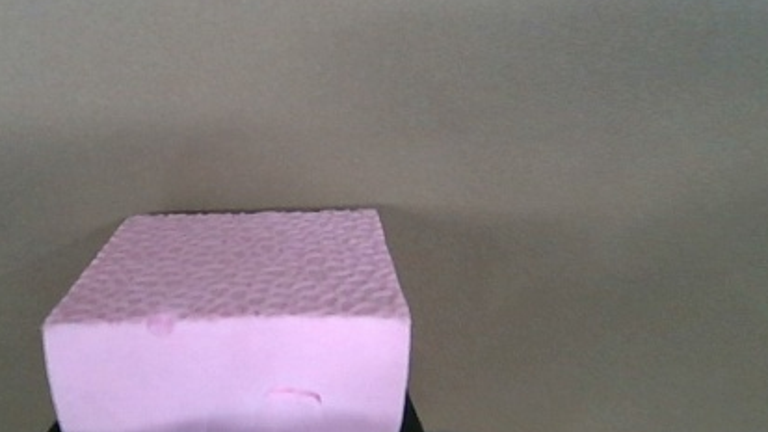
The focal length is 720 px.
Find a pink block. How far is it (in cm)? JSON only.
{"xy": [225, 349], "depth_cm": 11.3}
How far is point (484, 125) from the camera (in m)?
0.174
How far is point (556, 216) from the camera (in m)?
0.179
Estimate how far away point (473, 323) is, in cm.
18.3
